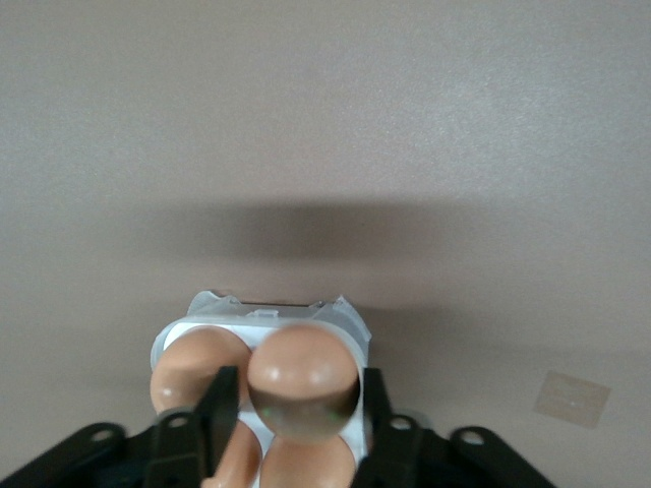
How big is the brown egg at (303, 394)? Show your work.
Physical span ≈ 4.4 cm
Edges: (303, 323), (303, 442)
Span in the image = 442 - 323 = 119 px
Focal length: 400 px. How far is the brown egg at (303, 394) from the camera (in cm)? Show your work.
Depth = focal length * physical span / span in the image = 400 * 4.4 / 119 = 14.8 cm
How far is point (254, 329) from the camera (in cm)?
17.1
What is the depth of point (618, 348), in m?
0.180
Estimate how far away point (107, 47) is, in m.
0.197
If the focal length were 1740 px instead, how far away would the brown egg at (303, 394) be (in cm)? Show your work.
Depth = focal length * physical span / span in the image = 1740 * 4.4 / 119 = 64.3 cm
